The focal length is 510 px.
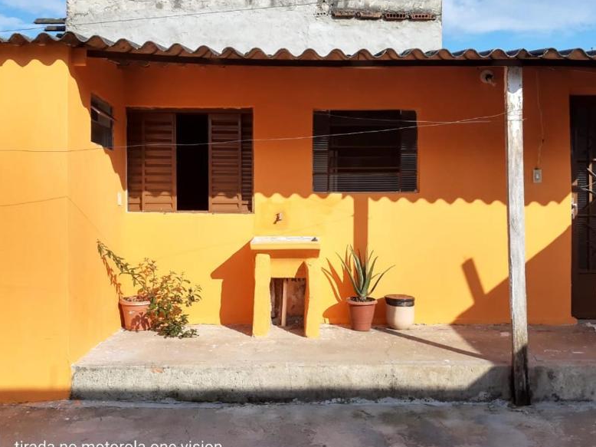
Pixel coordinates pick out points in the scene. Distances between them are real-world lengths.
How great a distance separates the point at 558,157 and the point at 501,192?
30.5 inches

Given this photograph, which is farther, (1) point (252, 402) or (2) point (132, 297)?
(2) point (132, 297)

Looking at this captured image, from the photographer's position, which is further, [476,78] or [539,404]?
[476,78]

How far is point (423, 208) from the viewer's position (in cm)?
614

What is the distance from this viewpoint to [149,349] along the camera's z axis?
505cm

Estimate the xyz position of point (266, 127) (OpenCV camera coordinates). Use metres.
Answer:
(-0.38, -1.14, 6.08)

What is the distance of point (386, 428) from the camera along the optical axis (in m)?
4.08

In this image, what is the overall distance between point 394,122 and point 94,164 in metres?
3.46

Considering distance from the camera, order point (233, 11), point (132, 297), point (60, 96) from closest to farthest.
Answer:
point (60, 96) → point (132, 297) → point (233, 11)

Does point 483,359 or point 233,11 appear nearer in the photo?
point 483,359

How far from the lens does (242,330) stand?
5862mm

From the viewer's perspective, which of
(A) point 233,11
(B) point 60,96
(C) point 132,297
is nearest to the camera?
(B) point 60,96

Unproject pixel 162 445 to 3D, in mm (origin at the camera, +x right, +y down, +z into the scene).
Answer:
(-995, 1618, 3786)

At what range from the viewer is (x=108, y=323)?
5.51 metres

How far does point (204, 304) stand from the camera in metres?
6.12

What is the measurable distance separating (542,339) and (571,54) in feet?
9.44

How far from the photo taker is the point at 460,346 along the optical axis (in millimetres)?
5202

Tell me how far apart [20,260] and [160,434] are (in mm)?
1990

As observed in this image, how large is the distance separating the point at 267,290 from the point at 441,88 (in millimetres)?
3134

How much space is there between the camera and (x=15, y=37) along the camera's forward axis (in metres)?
4.33

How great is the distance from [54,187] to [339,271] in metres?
3.26

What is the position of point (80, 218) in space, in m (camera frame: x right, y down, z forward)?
(-2.06, -0.04, 4.85)

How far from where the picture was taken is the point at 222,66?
5.57m
